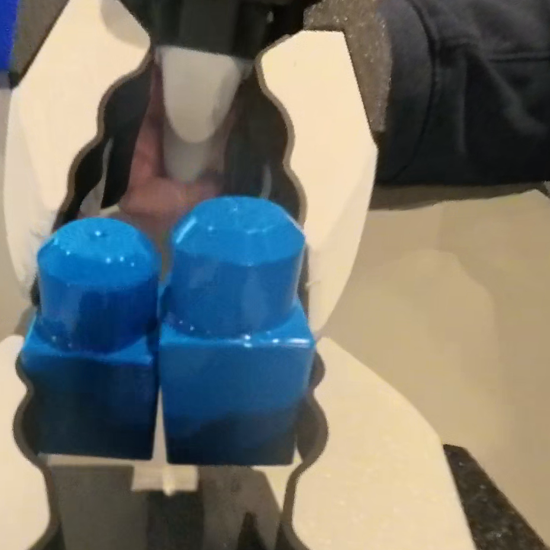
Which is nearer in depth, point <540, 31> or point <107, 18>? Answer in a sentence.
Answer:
The nearer to the camera, of point <540, 31> and point <107, 18>, is point <107, 18>.
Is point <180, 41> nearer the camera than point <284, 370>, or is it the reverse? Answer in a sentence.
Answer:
The nearer to the camera, of point <180, 41> and point <284, 370>, is point <284, 370>.
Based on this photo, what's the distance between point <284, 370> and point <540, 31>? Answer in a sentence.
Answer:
In the real scene, point <284, 370> and point <540, 31> are separated by 271mm, point to point.
